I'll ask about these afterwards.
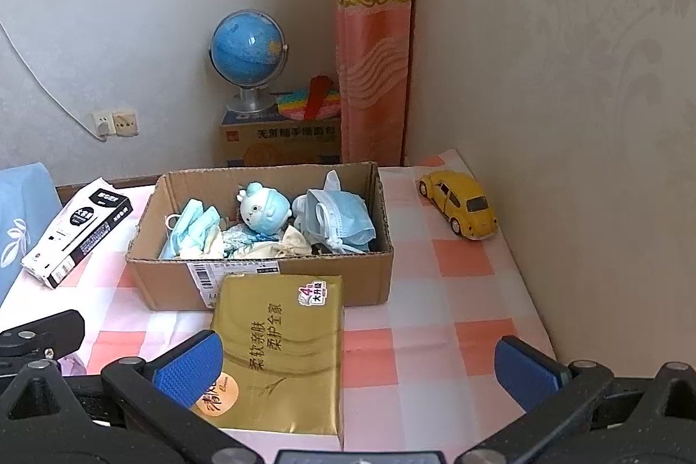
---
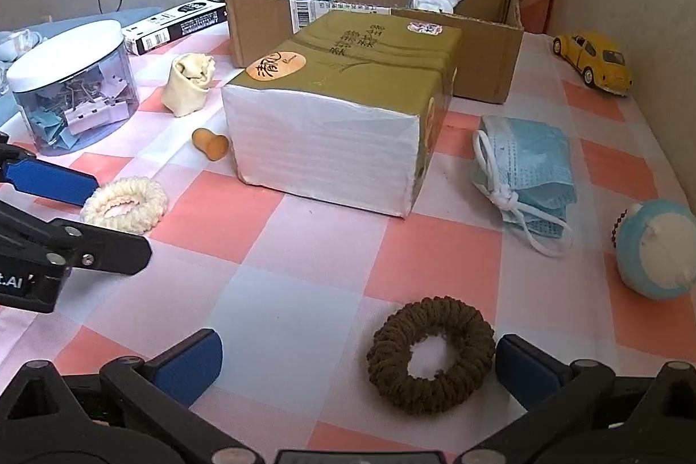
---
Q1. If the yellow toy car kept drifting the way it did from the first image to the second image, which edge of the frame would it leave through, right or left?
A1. right

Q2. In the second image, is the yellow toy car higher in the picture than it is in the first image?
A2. yes

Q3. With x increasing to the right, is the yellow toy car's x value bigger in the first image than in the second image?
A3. no

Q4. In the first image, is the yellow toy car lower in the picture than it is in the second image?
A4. yes

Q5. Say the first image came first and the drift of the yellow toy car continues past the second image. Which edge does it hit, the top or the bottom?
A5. the top

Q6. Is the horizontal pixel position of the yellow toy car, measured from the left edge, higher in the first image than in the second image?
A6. no

